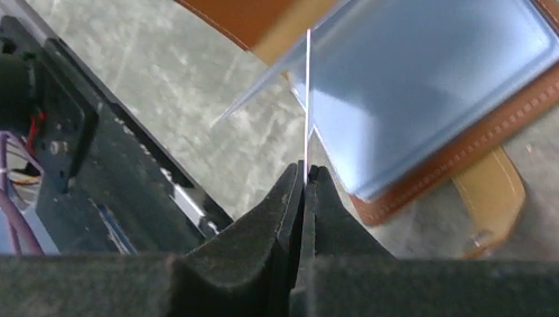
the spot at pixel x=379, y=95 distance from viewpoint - 17.9 centimetres.
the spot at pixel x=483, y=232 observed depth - 16.3 centimetres.
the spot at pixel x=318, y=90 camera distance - 19.7 centimetres.
